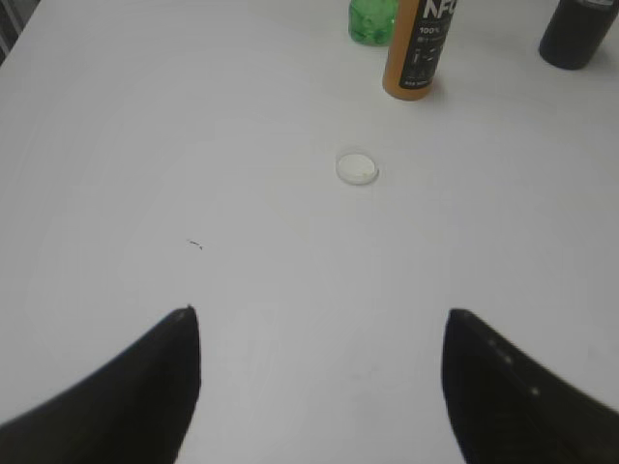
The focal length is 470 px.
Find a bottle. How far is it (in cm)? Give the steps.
Position in the image: (422, 19)
Edges: (392, 40), (440, 52)
Size in pixels = sqrt((440 - 392)^2 + (52 - 40)^2) = 49 px
Real size: about 4.7 cm
Depth = focal length * real size / size in pixels = 470 * 4.7 / 49 = 45.1 cm
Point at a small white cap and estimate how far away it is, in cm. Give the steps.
Position in the image: (355, 168)
Edges: (336, 167), (376, 167)
Size in pixels = 376 - 336 = 40 px
Real size: about 3.8 cm
Depth = focal length * real size / size in pixels = 470 * 3.8 / 40 = 44.6 cm
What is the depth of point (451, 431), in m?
0.309
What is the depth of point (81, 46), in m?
0.509
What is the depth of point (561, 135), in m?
0.483
